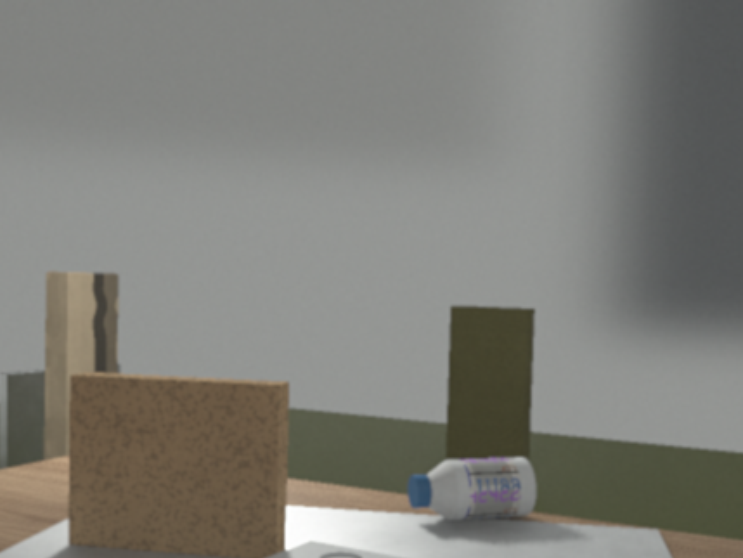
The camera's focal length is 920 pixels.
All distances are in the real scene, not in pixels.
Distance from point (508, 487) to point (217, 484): 27 cm
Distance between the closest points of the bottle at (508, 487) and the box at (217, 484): 14 cm
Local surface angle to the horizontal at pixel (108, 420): 90°
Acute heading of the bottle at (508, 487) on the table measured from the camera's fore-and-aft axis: 74°
